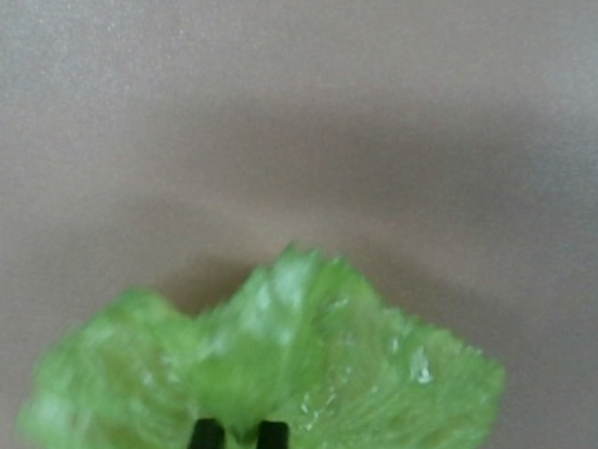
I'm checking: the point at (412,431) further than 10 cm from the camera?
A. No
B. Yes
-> B. Yes
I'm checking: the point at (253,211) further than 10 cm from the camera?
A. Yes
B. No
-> A. Yes
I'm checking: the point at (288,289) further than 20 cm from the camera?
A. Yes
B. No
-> B. No
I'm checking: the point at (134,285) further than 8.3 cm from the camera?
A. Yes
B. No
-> A. Yes
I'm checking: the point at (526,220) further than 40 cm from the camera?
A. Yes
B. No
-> B. No
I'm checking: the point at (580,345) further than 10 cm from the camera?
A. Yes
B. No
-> A. Yes
